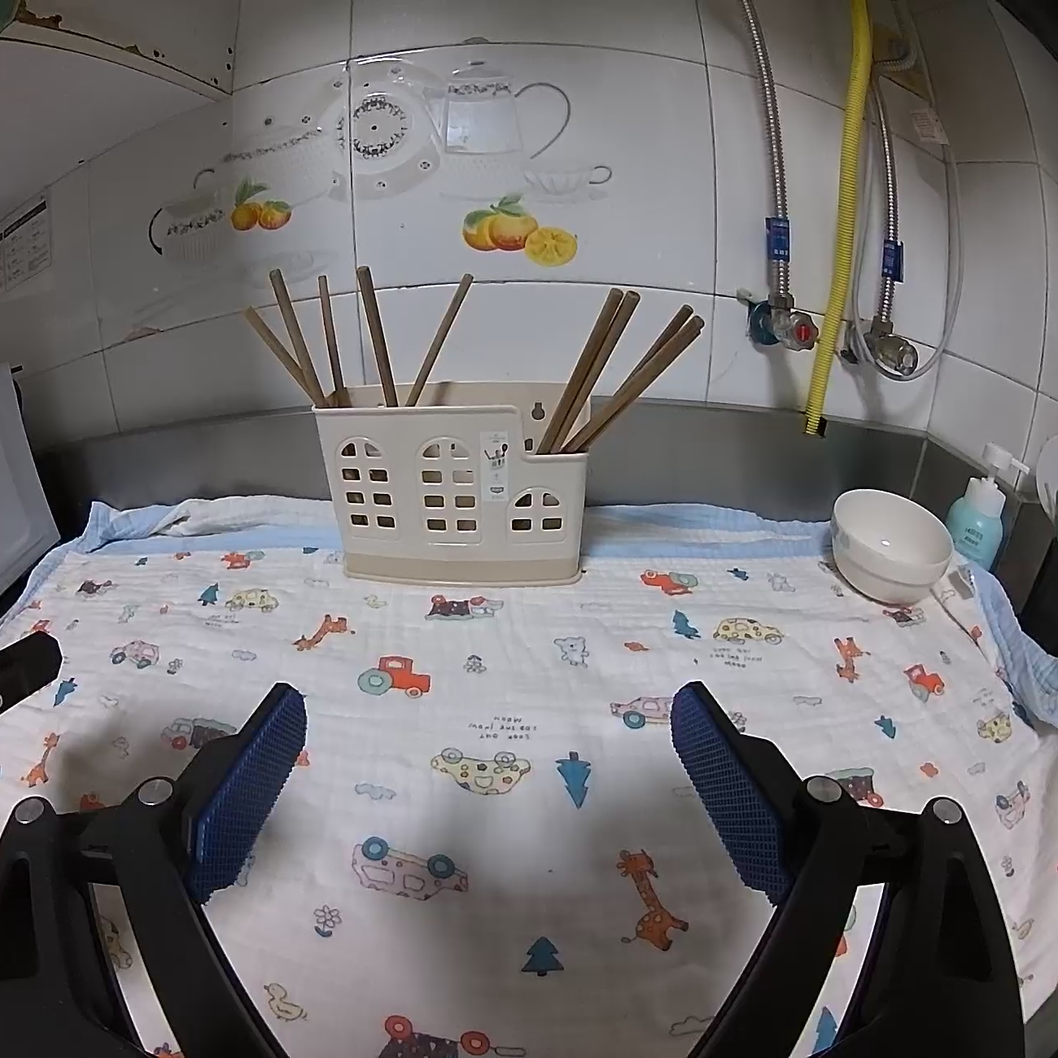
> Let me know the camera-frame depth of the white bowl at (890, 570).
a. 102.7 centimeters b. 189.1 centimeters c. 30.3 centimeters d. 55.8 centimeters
c.
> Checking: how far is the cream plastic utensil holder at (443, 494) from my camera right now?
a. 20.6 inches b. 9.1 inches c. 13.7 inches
c.
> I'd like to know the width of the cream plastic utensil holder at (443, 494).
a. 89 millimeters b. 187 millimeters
b.
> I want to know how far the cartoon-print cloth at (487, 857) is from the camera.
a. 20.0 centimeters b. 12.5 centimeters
a.
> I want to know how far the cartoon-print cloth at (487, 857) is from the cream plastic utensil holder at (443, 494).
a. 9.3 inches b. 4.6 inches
a.
